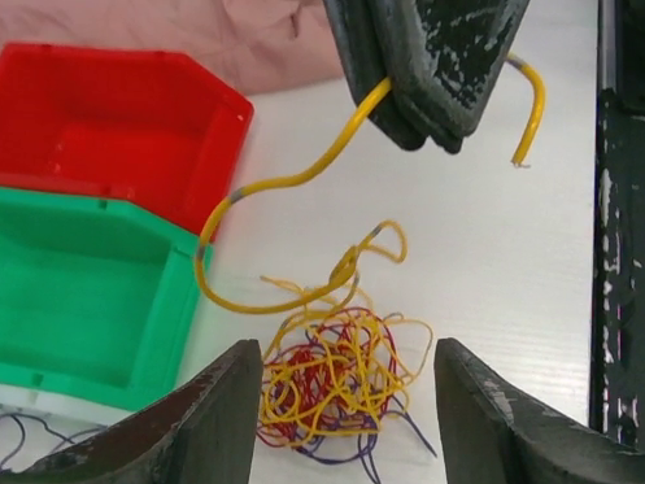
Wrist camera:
**Which way along the image's horizontal axis does the green tray at [36, 296] need to go to meet the pink cloth at [236, 14]? Reply with left or right.**
right

**Vertically in the image, from the pink cloth at [236, 14] to the green tray at [36, 296]: up or down?**
down

